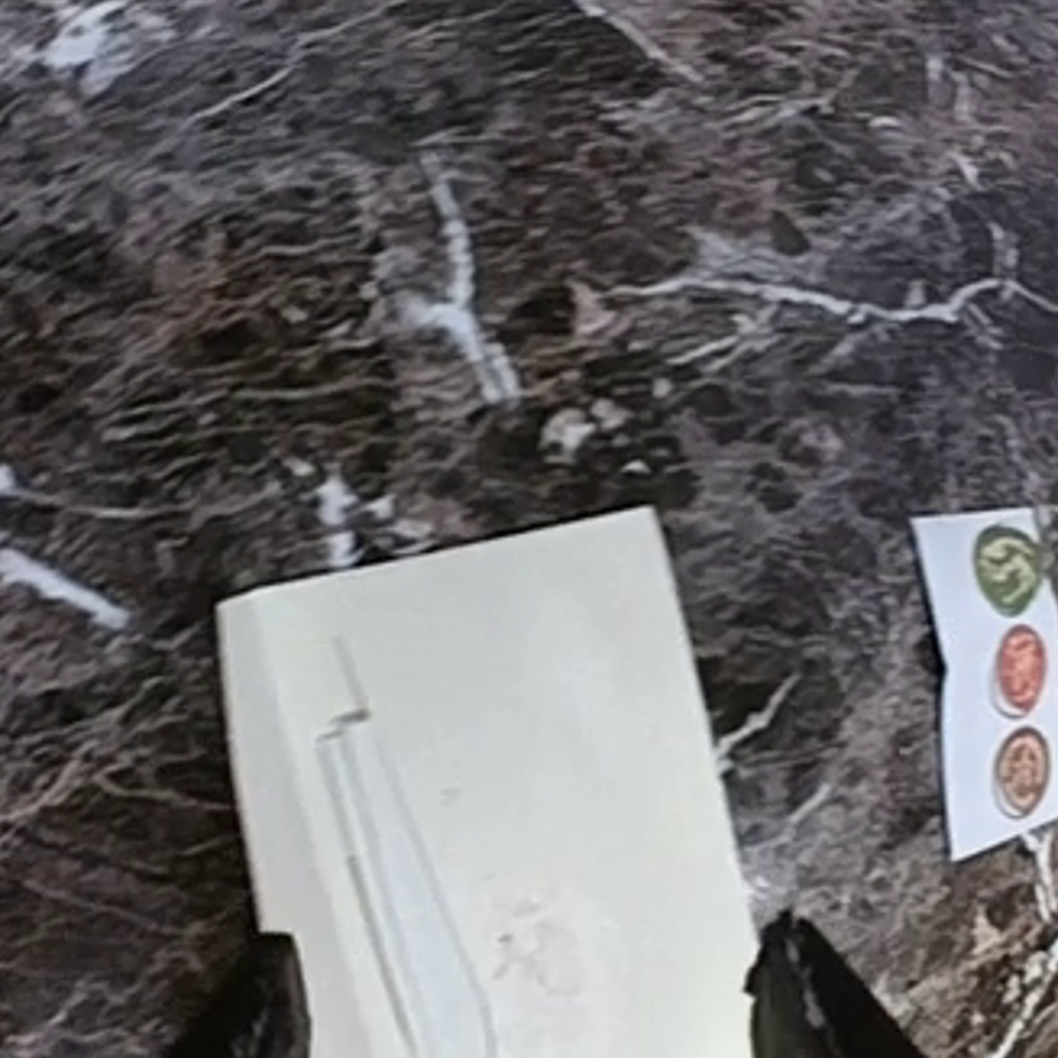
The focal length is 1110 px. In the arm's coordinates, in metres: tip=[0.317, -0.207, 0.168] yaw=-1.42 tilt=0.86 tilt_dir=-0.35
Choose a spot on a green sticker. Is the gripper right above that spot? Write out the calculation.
Green sticker: pixel (1007, 554)
Spot straight below the gripper: (193, 834)
Offset right in the image ≈ 0.267 m
Offset up in the image ≈ 0.075 m
Image right, in the arm's axes = (cos(yaw), sin(yaw)) = (cos(-1.42), sin(-1.42)) = (0.150, -0.989)
Image up, in the arm's axes = (-sin(yaw), cos(yaw)) = (0.989, 0.150)
Move = offset right × image right + offset up × image up = 0.267 × (0.150, -0.989) + 0.075 × (0.989, 0.150) = (0.114, -0.253) m
Goal = tip + move = (0.317, -0.207) + (0.114, -0.253) = (0.431, -0.460) m
Length of the move = √(0.114² + (-0.253)²) = 0.277 m
Lined up (within 0.02 m)? 0.277 ≥ 0.02, so no
